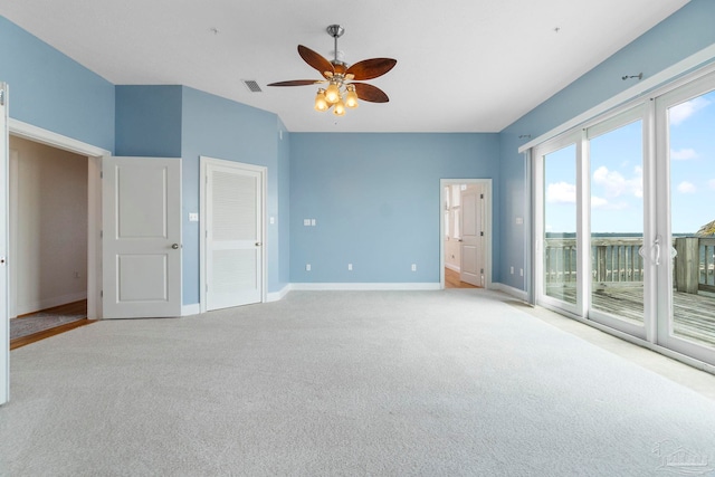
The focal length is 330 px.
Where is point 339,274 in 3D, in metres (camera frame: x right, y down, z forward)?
(-0.35, 0.67, 6.20)

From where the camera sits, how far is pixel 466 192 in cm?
689

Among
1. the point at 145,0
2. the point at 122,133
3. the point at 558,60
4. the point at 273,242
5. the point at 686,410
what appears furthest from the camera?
the point at 273,242

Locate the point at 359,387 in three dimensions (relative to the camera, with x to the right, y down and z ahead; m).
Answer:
(0.01, 1.02, 2.26)

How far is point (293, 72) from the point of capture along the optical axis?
12.5ft

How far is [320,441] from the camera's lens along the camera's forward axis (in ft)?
5.46

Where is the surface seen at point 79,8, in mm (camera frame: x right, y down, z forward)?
(-2326, -1929, 2760)

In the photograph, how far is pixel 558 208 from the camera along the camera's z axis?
4.45 meters

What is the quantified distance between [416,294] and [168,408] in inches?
172

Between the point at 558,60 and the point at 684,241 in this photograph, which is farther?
the point at 558,60

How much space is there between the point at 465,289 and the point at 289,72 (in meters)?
4.64

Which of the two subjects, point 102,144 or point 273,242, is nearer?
point 102,144

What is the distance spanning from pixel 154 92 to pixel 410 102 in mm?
3408

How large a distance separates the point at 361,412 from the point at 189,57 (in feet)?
12.6

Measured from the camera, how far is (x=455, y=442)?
5.42ft

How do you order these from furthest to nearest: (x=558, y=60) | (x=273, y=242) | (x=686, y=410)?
(x=273, y=242) → (x=558, y=60) → (x=686, y=410)

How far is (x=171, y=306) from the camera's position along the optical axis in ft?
13.7

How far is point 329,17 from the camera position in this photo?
283 centimetres

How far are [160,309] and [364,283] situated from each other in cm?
332

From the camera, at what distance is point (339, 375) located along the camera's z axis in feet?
8.00

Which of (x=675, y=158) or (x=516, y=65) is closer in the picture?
(x=675, y=158)

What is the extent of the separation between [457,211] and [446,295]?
3.89 metres

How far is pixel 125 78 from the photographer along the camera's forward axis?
160 inches
